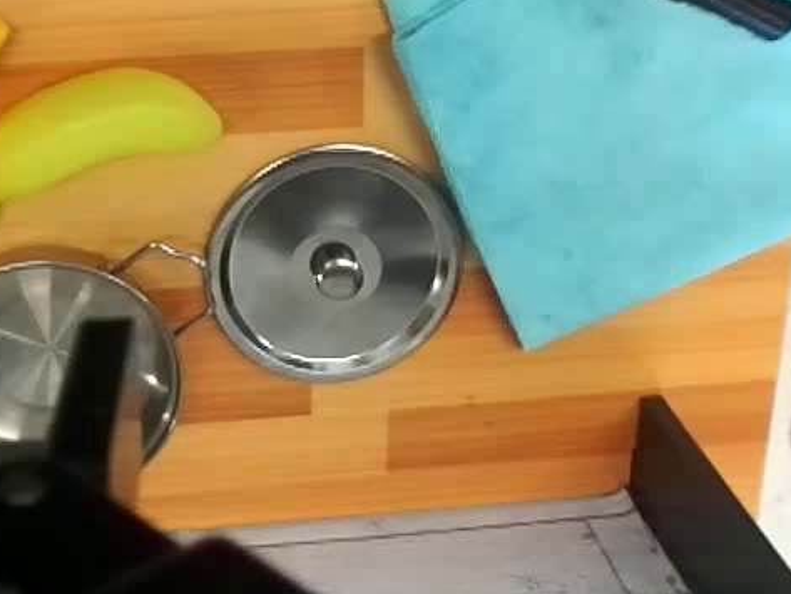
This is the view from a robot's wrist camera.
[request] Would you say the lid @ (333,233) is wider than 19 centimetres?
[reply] no
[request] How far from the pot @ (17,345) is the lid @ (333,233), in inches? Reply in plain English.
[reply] The segment joining the lid @ (333,233) and the pot @ (17,345) has a length of 5.0 inches.
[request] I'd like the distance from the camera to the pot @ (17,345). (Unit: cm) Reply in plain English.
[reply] The estimated depth of the pot @ (17,345) from the camera is 46.4 centimetres.
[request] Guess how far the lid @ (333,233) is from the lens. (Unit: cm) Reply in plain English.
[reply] From the viewpoint of this photo, the lid @ (333,233) is 46.1 centimetres away.
